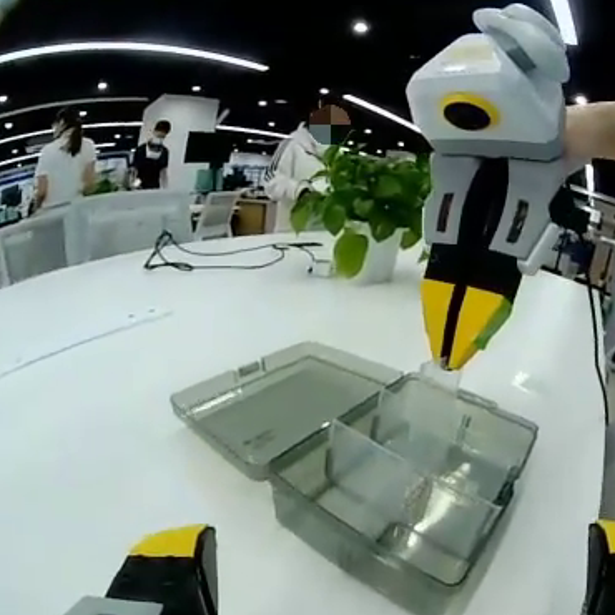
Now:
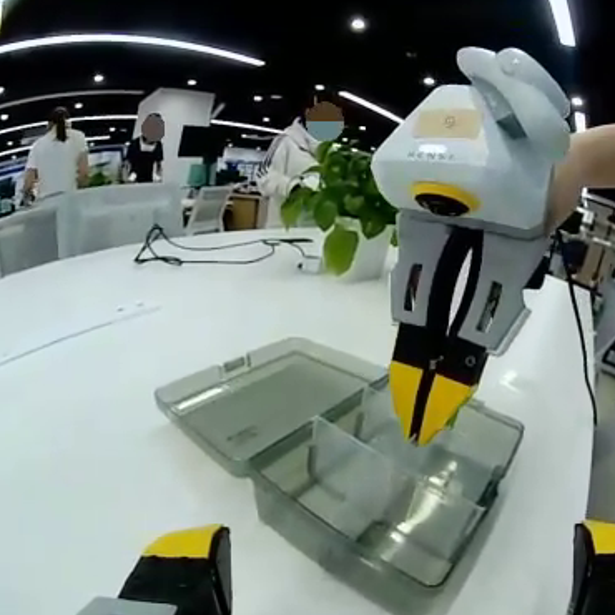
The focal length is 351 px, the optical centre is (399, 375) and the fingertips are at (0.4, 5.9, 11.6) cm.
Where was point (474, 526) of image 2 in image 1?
[491, 525]
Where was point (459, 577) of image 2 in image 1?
[476, 576]
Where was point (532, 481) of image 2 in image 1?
[547, 480]
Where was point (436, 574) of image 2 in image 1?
[454, 573]
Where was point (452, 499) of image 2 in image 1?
[469, 499]
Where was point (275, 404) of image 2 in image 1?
[290, 408]
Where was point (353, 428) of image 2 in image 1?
[369, 430]
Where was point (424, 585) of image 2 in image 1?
[443, 584]
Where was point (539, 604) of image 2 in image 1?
[554, 603]
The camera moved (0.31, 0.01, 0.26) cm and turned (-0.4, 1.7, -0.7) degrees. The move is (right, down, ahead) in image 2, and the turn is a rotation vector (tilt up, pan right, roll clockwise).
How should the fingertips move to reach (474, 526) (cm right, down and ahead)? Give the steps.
Same point in image 1: (491, 525)
Lens distortion: too large to triangulate
Depth ≈ 16.0 cm
Right of the camera ≈ 3.7 cm
Down from the camera ≈ 7.5 cm
From the fingertips = (right, down, depth) - fingertips = (3.7, 7.5, 16.0) - (0.4, 5.9, 11.6) = (3.3, 1.6, 4.4) cm
Between the fingers? no
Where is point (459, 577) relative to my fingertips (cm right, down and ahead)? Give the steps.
Same point in image 1: (476, 576)
Lens distortion: too large to triangulate
Depth ≈ 17.8 cm
Right of the camera ≈ 3.5 cm
Down from the camera ≈ 11.8 cm
From the fingertips = (right, down, depth) - fingertips = (3.5, 11.8, 17.8) - (0.4, 5.9, 11.6) = (3.1, 5.9, 6.2) cm
Between the fingers? no
